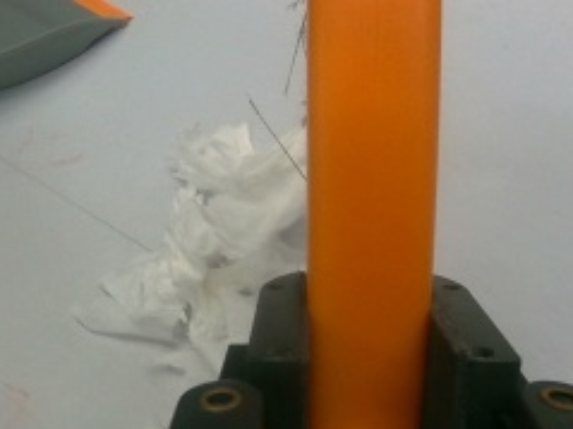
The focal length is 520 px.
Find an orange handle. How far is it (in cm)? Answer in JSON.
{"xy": [375, 37], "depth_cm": 8.1}
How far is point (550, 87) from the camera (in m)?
0.258
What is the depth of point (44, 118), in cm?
32.2
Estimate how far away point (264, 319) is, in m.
0.088
